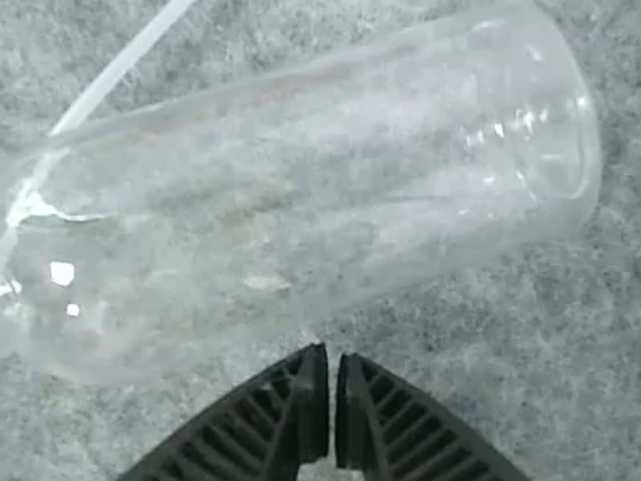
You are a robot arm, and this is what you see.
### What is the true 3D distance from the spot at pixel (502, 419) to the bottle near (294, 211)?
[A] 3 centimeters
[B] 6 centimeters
[B] 6 centimeters

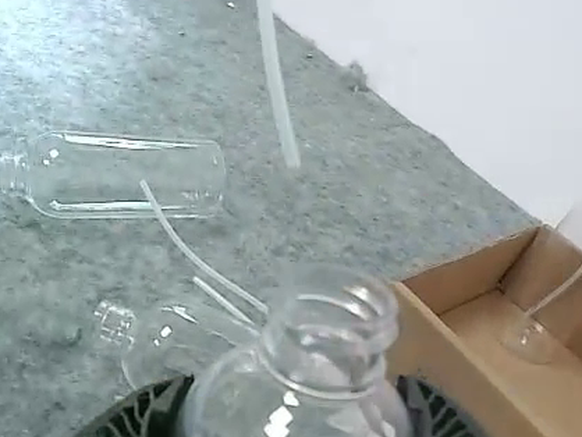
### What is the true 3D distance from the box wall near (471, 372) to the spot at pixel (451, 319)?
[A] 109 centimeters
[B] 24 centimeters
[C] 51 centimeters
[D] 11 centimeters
[D] 11 centimeters

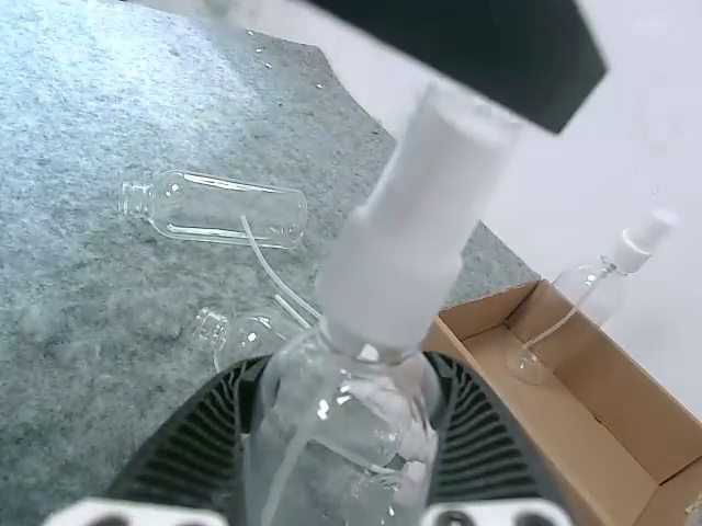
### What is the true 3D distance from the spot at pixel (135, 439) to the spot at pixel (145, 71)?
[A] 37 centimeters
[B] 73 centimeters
[A] 37 centimeters

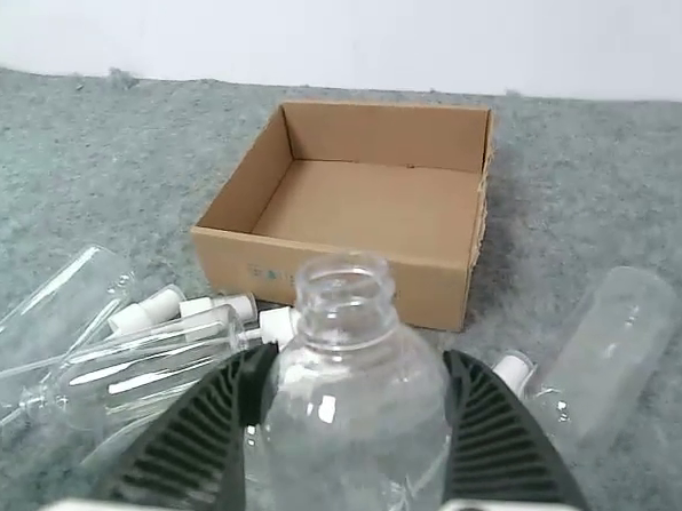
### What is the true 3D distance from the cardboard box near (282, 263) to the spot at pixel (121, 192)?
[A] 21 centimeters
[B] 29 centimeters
[A] 21 centimeters

